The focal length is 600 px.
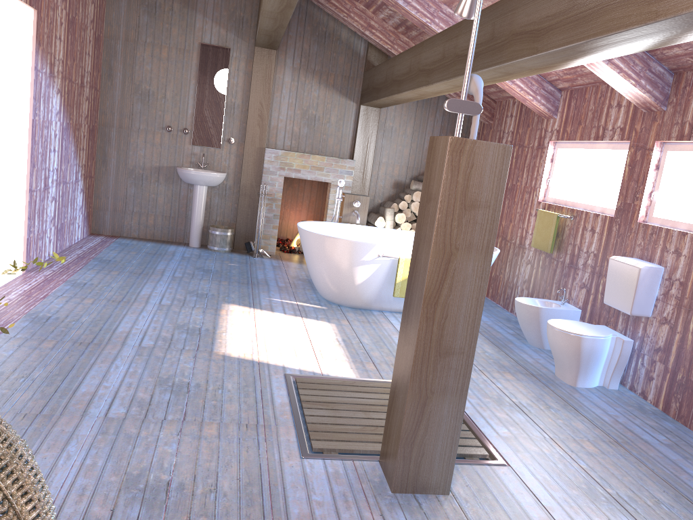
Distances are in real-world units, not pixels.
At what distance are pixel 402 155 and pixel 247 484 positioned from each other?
593cm

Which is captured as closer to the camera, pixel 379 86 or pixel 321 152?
pixel 379 86

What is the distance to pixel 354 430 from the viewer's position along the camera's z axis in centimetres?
301

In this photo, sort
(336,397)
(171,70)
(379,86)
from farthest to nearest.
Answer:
(171,70), (379,86), (336,397)

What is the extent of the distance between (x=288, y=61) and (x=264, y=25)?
61.3 inches

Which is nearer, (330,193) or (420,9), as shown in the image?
(420,9)

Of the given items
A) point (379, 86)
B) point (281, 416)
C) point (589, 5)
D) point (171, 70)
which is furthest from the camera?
point (171, 70)

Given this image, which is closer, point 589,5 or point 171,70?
point 589,5

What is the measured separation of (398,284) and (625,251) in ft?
5.92

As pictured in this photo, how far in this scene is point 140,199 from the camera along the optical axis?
7.34 meters

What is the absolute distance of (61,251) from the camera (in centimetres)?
613

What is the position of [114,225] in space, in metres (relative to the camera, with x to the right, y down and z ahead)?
(-2.84, -0.42, 7.34)

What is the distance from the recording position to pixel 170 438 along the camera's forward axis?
8.88 ft

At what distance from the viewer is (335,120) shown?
7559 millimetres

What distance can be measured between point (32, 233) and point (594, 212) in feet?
15.7

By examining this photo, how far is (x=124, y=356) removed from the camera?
3582mm

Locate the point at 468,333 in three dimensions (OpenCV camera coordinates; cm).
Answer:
(49, 30, 242)

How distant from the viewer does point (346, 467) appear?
2665mm

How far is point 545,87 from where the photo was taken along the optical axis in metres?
5.60

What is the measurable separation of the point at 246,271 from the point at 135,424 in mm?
3655

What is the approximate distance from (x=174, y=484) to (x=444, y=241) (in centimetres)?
142

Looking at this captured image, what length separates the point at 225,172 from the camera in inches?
282

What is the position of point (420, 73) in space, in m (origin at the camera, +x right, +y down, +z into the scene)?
(0.62, -1.57, 5.05)
